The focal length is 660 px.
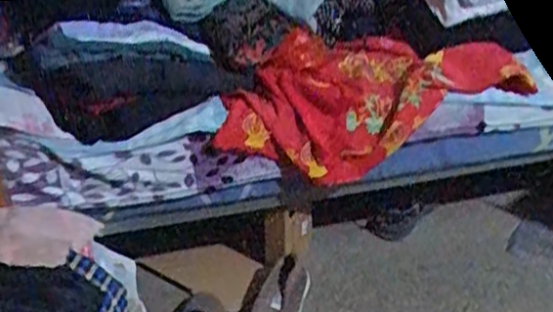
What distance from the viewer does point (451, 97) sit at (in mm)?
1307

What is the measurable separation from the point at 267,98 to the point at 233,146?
13.0 centimetres

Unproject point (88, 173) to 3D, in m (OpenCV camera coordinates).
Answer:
(-0.325, 0.030, 1.142)

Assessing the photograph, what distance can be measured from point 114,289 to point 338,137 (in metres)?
0.645

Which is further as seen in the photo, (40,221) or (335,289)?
(335,289)

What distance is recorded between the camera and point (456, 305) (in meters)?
1.344

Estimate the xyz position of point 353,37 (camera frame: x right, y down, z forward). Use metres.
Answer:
(0.175, -0.269, 1.509)

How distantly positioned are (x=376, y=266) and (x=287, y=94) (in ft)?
1.450

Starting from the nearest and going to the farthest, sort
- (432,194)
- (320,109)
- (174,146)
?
(174,146), (320,109), (432,194)

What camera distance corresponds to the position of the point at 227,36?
1318 mm

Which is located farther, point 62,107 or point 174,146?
point 174,146

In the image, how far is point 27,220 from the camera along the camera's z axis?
0.762m

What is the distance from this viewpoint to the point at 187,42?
121.8 centimetres

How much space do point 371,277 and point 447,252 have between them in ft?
0.742

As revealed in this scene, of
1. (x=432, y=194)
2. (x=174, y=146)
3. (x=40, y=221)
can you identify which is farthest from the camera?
(x=432, y=194)

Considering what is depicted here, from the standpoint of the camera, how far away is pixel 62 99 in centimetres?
103.1

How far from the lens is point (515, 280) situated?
1.407m

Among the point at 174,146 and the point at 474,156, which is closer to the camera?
the point at 174,146

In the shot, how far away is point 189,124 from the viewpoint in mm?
1196

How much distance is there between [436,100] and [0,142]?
0.811 meters

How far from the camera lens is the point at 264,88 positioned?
51.56 inches

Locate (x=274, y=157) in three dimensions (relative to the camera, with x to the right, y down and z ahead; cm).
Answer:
(-0.5, 0.4, 126.2)

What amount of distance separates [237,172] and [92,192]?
266 mm
